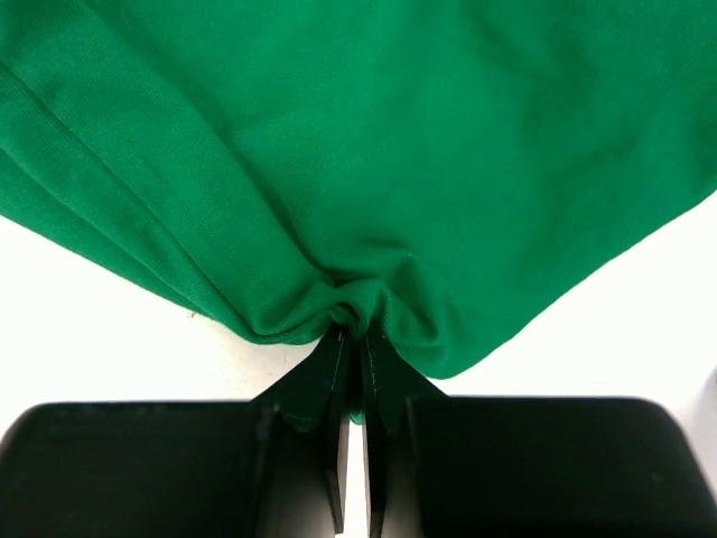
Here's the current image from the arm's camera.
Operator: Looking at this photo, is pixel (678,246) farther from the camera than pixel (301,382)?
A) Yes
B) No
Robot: A)
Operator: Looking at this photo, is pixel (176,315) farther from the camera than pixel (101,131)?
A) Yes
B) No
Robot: A)
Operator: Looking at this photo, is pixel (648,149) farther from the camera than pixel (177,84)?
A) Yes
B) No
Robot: A)
